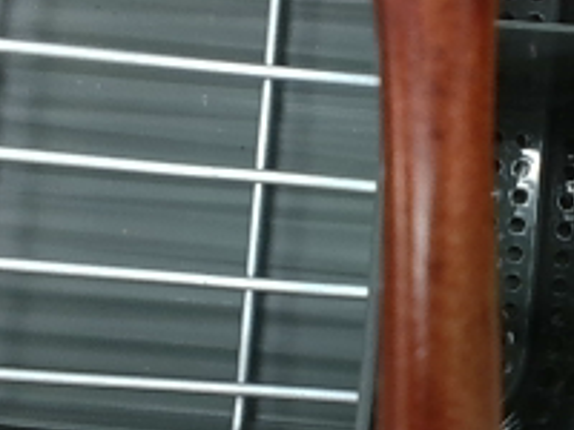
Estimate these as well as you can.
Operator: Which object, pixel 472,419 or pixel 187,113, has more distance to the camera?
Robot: Pixel 187,113.
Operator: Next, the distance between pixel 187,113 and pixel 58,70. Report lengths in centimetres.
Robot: 4.1 cm.
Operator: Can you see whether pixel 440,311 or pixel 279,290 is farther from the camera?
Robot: Pixel 279,290.
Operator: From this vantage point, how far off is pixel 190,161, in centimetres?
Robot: 26.9 cm.
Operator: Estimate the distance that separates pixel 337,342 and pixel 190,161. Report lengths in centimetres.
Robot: 7.0 cm.
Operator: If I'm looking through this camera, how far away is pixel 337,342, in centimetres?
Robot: 26.2 cm.
